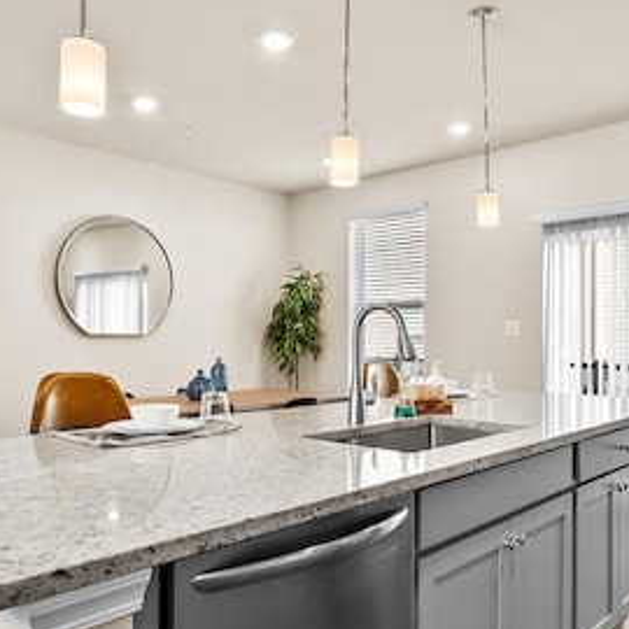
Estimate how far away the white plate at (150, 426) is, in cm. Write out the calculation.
Endpoints: (98, 430), (201, 425)
Real span ≈ 27.2 cm
Apparent span = sqrt((201 - 98)^2 + (430 - 425)^2) = 103 px
Focal length ≈ 670 px
Depth = focal length * real span / apparent span = 670 * 27.2 / 103 = 176.9 cm
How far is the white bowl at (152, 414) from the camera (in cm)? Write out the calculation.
Endpoints: (130, 413), (180, 413)
Real span ≈ 13.4 cm
Apparent span = 180 - 130 = 50 px
Depth = focal length * real span / apparent span = 670 * 13.4 / 50 = 179.6 cm
